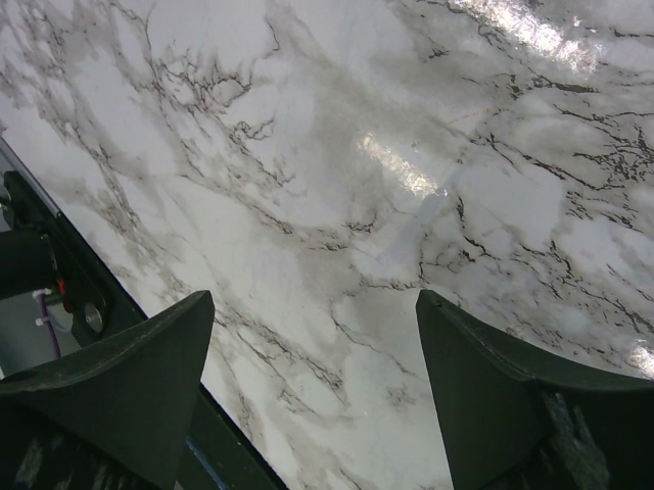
the depth at the point at column 201, row 316? [cm] Roughly is fine.

about 14 cm

Could you check which is nearer to the camera, the point at column 396, row 257 or the point at column 48, row 167?

the point at column 396, row 257

I'm checking: the point at column 188, row 89 further than 57 cm from the camera?

no

